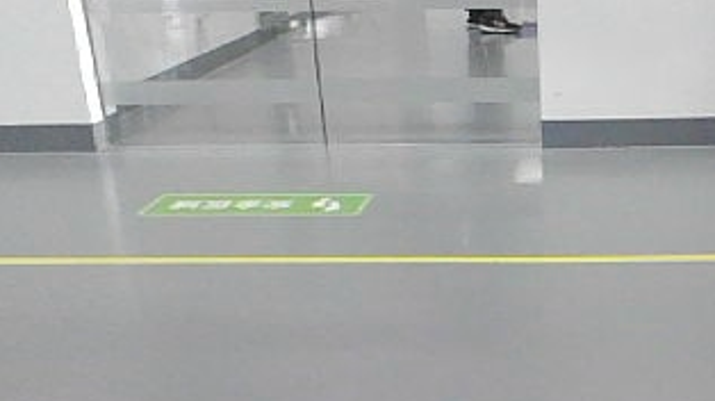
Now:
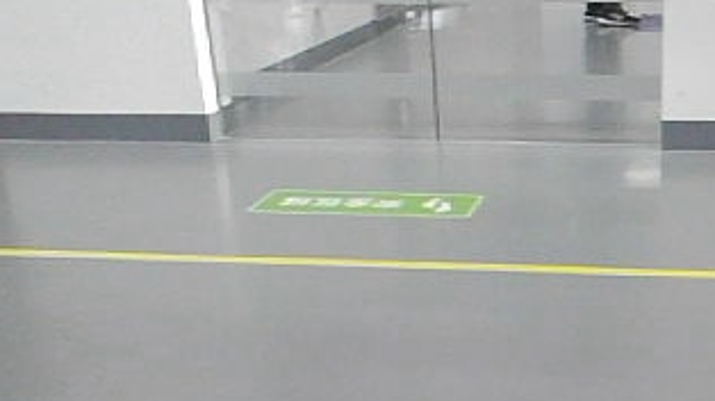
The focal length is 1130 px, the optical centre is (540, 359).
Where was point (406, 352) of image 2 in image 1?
[300, 338]
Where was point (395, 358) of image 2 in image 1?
[289, 345]
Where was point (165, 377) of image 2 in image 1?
[64, 370]
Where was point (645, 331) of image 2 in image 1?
[526, 311]
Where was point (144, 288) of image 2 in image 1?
[37, 290]
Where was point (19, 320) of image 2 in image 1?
out of view
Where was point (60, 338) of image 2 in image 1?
out of view
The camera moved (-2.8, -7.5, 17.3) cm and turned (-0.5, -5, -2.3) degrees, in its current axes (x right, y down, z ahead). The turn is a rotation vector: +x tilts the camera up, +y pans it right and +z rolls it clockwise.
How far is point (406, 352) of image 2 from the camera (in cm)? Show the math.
Match in image 1: (300, 338)
Lens distortion: small
Corrected for the turn = (300, 338) rotated by (0.5, 5, 2.3) degrees = (403, 321)
Shift in y = 321 − 352 = -31 px
Pixels from centre = 321 − 359 = -38 px
Depth = (focal length × move down − pixels from centre × move ahead) / shift = (1130 × (-7.5) − (-38) × 17.3) / (-31) = (-8475 − (-657.4)) / (-31) = -7817.6 / (-31) = 252.2 cm
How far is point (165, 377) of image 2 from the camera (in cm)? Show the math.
Match in image 1: (64, 370)
Lens distortion: small
Corrected for the turn = (64, 370) rotated by (0.5, 5, 2.3) degrees = (176, 343)
Shift in y = 343 − 377 = -34 px
Pixels from centre = 343 − 359 = -16 px
Depth = (focal length × move down − pixels from centre × move ahead) / shift = (1130 × (-7.5) − (-16) × 17.3) / (-34) = (-8475 − (-276.8)) / (-34) = -8198.2 / (-34) = 241.1 cm
